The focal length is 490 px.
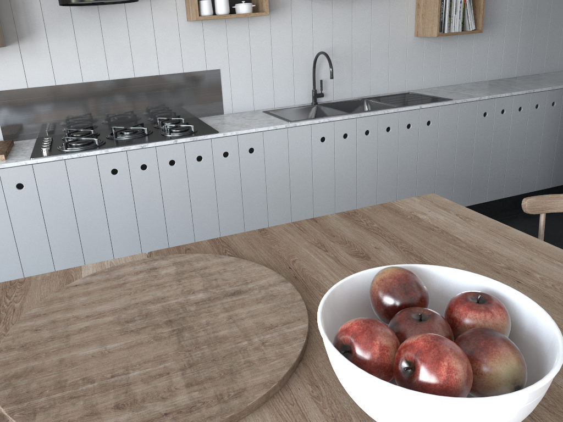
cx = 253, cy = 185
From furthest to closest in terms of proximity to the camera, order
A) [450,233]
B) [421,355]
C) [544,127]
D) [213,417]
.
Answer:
1. [544,127]
2. [450,233]
3. [213,417]
4. [421,355]

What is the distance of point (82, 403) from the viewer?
30.0 inches

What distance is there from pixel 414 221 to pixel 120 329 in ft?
2.83

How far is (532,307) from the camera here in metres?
0.69

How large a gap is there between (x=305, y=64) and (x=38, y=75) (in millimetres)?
1705

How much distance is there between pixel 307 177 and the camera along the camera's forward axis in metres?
2.95

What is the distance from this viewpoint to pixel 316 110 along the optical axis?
3.34 metres

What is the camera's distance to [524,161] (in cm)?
353

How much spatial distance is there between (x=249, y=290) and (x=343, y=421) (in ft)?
1.25

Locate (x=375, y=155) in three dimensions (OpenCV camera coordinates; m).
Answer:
(0.77, -0.19, 3.08)

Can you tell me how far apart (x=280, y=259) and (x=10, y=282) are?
67cm

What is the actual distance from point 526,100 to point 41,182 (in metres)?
3.15

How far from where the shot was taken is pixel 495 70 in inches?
154

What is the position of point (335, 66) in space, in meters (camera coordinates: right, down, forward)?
(0.57, -0.84, 3.43)

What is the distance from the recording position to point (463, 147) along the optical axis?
3299mm

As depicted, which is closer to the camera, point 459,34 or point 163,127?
point 163,127

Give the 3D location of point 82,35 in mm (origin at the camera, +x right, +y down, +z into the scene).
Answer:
(-999, -873, 2836)

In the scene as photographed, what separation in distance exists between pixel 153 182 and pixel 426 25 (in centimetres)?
224

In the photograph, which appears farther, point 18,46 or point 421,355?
point 18,46

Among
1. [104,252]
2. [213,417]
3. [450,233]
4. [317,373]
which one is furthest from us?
[104,252]

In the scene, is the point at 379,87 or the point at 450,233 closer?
the point at 450,233

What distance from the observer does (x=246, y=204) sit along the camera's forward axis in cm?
286

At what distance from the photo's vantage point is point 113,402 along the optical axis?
0.76 meters
